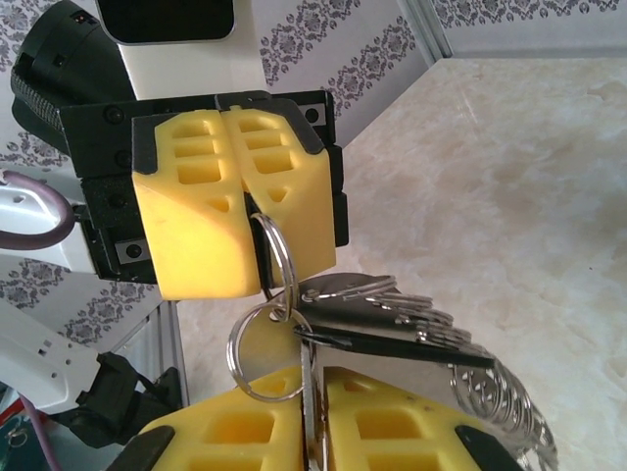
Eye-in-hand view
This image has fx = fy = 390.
Distance, point column 217, row 426 to point column 530, row 40, in m? Tell me briefly.
Roughly 0.726 m.
how far point column 137, row 442 from point column 436, row 46
Give it in m. Tell me briefly.
About 0.864 m apart.
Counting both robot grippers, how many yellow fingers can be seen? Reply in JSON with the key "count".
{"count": 4}
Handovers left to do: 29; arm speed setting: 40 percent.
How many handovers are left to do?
29 handovers
For the log: distance between point column 233, row 317 and the keys at column 392, row 319, in m? Tell me briefly.
0.527 m or so.
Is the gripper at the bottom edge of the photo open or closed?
It is closed on a thin metal piece.
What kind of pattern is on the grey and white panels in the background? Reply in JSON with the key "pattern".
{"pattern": "bands of dark floral damask motifs"}
